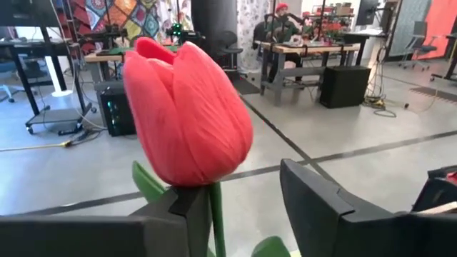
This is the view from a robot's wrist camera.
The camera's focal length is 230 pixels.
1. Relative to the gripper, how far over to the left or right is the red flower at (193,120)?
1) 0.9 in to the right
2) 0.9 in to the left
2) 0.9 in to the left
